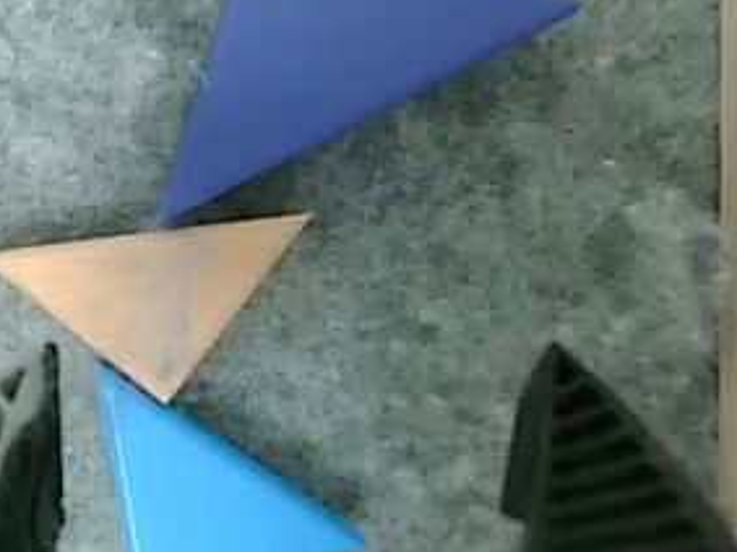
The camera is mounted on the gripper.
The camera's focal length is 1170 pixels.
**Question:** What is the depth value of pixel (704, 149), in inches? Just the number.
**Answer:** 7.1

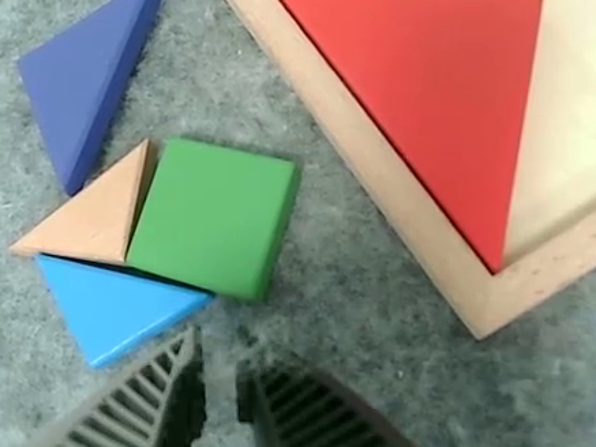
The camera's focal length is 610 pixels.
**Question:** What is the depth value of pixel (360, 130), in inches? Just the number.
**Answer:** 6.1

